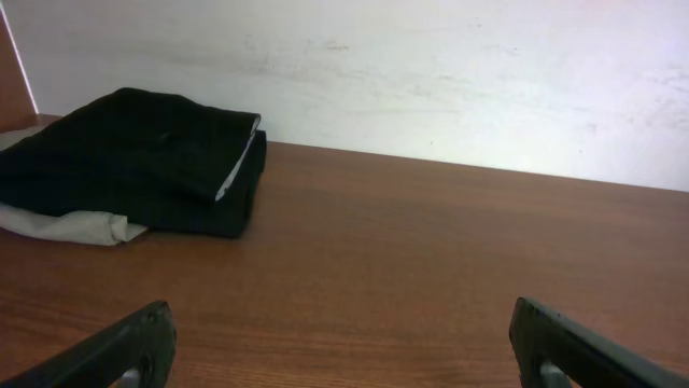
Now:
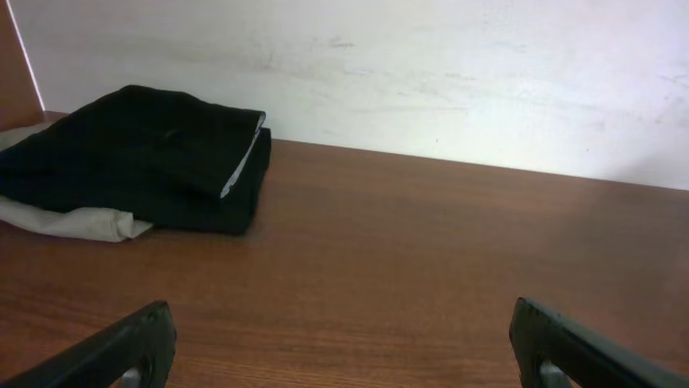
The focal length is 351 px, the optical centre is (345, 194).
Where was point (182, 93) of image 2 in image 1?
[177, 95]
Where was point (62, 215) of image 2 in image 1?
[56, 218]
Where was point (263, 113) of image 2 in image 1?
[258, 116]
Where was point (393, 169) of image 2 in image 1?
[388, 171]
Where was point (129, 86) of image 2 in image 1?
[124, 89]
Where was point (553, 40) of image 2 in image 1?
[546, 43]
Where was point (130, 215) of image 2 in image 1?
[125, 218]
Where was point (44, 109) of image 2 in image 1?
[38, 112]
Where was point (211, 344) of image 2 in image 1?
[206, 347]
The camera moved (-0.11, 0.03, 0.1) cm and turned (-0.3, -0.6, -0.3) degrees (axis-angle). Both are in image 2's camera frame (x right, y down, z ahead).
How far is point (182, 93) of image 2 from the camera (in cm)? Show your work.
Match in image 1: (177, 95)
Lens distortion: small
Without the rotation = (177, 95) rotated by (0.3, 0.6, 0.3) degrees = (182, 93)
Disparity in x = 182 − 182 = 0 px, too small to triangulate
Depth ≈ 58.1 cm
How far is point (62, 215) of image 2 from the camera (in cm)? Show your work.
Match in image 1: (56, 218)
Lens distortion: small
Without the rotation = (56, 218) rotated by (0.3, 0.6, 0.3) degrees = (62, 214)
Disparity in y = 214 − 215 = -1 px, too small to triangulate
Depth ≈ 34.6 cm
